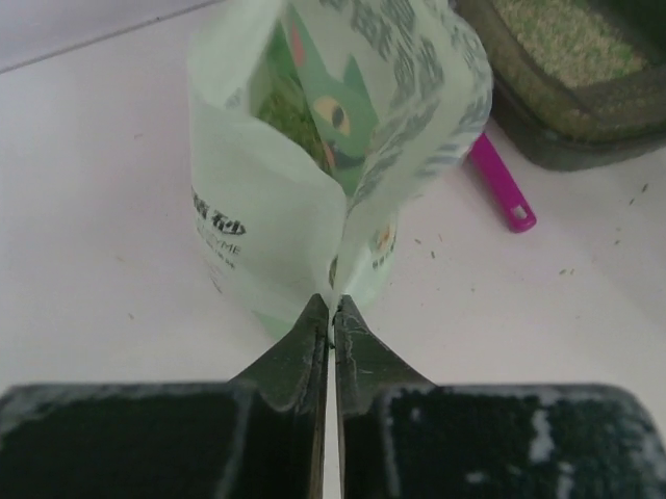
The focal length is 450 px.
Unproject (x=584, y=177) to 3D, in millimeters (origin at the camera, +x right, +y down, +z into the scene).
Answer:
(254, -73, 448)

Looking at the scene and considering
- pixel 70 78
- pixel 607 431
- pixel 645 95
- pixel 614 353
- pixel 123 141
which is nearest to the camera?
pixel 607 431

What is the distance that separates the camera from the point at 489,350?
0.368m

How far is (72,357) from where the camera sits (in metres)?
0.374

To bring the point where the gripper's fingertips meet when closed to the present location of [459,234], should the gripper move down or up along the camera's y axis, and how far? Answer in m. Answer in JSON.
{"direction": "up", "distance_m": 0.033}

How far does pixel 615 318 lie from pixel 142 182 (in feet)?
1.517

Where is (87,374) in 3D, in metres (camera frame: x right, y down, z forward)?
(-0.202, 0.103, 0.366)

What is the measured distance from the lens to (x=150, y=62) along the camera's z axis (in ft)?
1.784

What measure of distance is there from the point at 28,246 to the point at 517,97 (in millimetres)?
483

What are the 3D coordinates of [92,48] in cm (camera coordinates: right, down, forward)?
(-30.2, -25.3, 56.0)

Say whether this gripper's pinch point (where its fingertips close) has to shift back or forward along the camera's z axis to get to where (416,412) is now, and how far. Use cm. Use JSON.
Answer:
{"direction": "back", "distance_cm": 11.7}

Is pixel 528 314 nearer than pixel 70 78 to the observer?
Yes

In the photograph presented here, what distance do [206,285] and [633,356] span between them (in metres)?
0.367

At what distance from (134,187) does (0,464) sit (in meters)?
0.466

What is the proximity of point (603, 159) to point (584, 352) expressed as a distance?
182 mm

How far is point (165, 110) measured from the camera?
0.504m

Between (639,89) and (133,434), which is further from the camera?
(639,89)

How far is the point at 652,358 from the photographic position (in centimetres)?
36.2

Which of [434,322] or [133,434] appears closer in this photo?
[133,434]

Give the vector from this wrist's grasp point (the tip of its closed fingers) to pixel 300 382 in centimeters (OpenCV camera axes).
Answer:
(-0.5, 0.5, -7.0)

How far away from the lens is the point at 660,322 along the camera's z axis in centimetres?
37.5

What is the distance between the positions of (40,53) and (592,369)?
0.699m

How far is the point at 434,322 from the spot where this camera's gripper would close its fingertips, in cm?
25.1

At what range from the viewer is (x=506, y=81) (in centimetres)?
42.2

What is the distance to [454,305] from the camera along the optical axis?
388 millimetres

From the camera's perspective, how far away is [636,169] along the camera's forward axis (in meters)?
0.451

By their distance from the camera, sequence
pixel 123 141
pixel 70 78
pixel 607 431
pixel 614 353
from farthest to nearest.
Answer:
pixel 70 78, pixel 123 141, pixel 614 353, pixel 607 431
